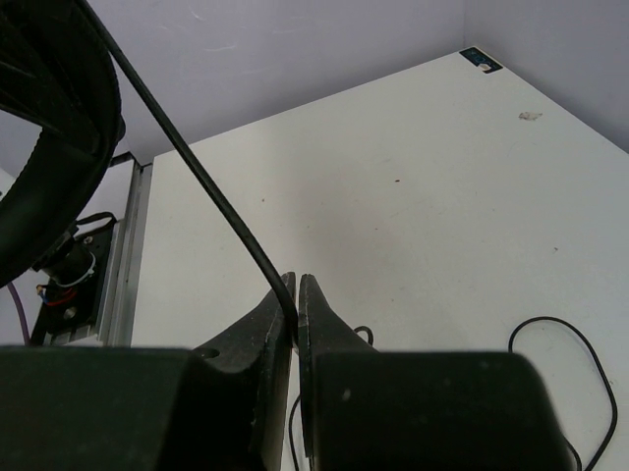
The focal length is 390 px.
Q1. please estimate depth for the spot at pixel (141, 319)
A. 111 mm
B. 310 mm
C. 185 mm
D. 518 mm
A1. D

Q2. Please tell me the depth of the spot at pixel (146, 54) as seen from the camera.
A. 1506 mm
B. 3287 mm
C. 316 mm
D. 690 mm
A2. D

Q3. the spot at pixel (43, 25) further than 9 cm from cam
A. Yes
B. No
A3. A

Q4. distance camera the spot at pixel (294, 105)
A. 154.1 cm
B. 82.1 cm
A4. B

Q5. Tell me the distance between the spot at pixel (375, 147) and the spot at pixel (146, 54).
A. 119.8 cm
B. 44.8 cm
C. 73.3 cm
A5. B

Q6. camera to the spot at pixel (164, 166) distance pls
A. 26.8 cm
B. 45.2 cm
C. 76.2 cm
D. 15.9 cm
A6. C

